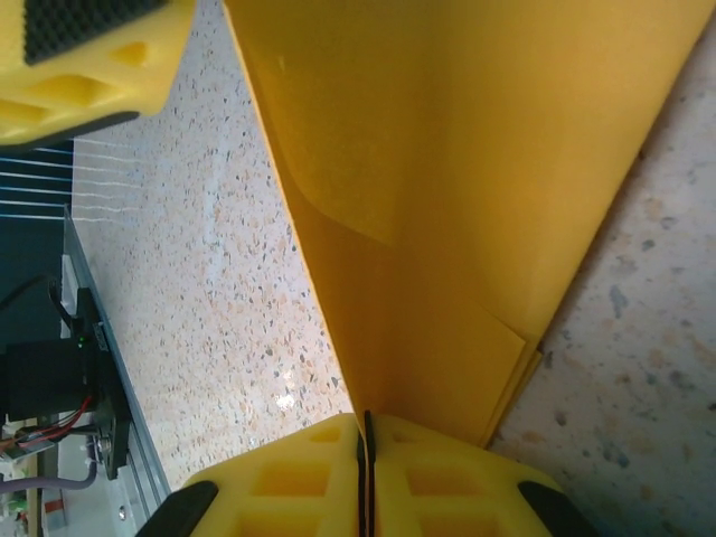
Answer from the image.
Depth reading at the spot at pixel 225,271, in cm?
Answer: Roughly 17.3 centimetres.
How far is the spot at pixel 22,434 to the spot at pixel 95,355, in cm?
Answer: About 7.6 centimetres, straight-line.
Looking at this photo, is the spot at pixel 382,256 or the spot at pixel 95,355 farther from where the picture was taken?
Answer: Farther: the spot at pixel 95,355
What depth does the camera see the spot at pixel 22,434 at, in cm?
Answer: 34.1 centimetres from the camera.
